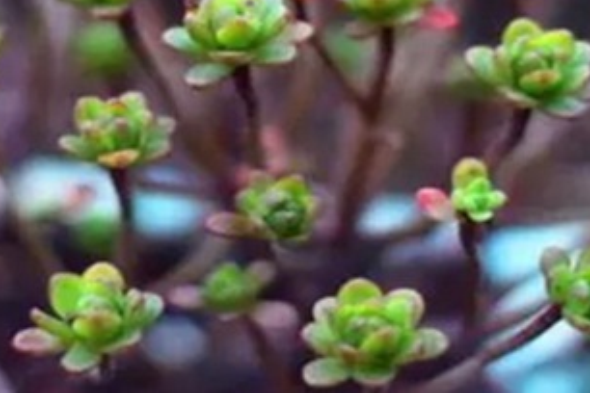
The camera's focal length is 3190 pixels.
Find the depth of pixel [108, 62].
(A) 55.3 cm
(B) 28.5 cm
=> A
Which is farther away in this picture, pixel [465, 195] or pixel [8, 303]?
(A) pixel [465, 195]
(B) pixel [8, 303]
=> B
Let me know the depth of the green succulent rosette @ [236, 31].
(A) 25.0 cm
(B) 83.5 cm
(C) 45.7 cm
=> C
